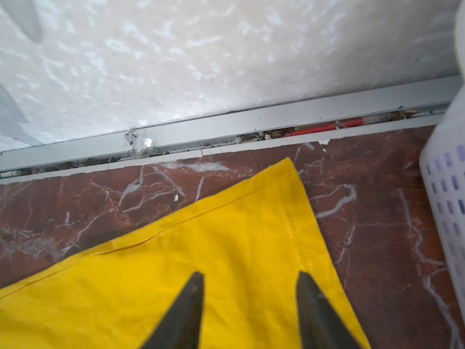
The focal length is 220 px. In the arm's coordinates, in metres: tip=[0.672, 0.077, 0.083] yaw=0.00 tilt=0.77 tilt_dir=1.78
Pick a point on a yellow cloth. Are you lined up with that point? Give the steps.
Yellow cloth: at (246, 236)
Where the gripper would land if lowered straight down: (263, 259)
Error right in the picture ≈ -0.013 m
Error up in the picture ≈ 0.015 m
Picture right, in the arm's axes = (cos(yaw), sin(yaw)) = (cos(0.00), sin(0.00)) = (1.000, 0.000)
Picture up, in the arm's axes = (-sin(yaw), cos(yaw)) = (0.000, 1.000)
Move = error right · picture right + error up · picture up = -0.013 · (1.000, 0.000) + 0.015 · (0.000, 1.000) = (-0.013, 0.015) m
Goal = tip + move = (0.672, 0.077) + (-0.013, 0.015) = (0.659, 0.092) m
Distance to move = √((-0.013)² + 0.015²) = 0.01985 m
Lined up (within 0.02 m)? 0.01985 < 0.02, so yes
